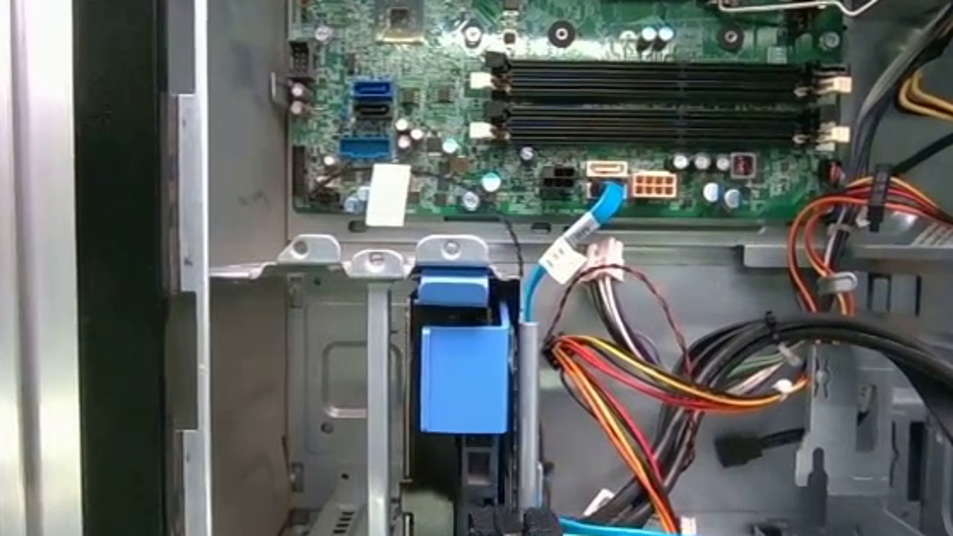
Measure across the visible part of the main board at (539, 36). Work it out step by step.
Physical size: about 24.6 cm
Endpoints: (290, 35), (842, 38)
Size in the image = sqrt((842 - 290)^2 + (38 - 35)^2) = 552 px
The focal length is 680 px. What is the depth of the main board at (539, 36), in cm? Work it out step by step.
Distance from the camera = focal length * physical size / size in the image = 680 * 24.6 / 552 = 30.3 cm
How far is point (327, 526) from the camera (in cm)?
29.0
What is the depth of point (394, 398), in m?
0.17
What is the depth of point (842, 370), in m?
0.26
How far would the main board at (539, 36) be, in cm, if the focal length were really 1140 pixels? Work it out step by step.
Distance from the camera = focal length * physical size / size in the image = 1140 * 24.6 / 552 = 50.8 cm
